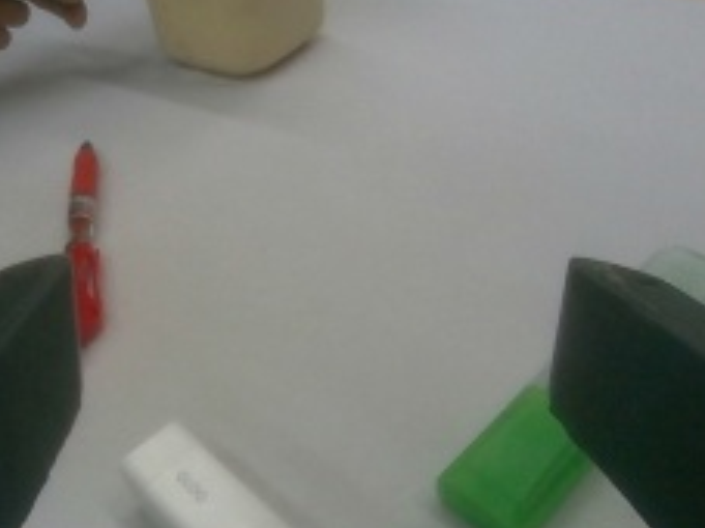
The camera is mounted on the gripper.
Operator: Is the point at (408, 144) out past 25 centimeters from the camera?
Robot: yes
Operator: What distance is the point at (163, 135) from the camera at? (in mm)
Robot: The point at (163, 135) sits about 334 millimeters away.
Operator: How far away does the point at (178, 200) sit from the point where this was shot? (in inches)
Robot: About 11.4 inches from the camera.
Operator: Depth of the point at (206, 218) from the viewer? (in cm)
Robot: Depth: 27.8 centimeters.
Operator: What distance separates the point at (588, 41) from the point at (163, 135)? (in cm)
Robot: Somewhere around 23.7 centimeters.
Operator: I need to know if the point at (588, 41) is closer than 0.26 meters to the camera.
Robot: no
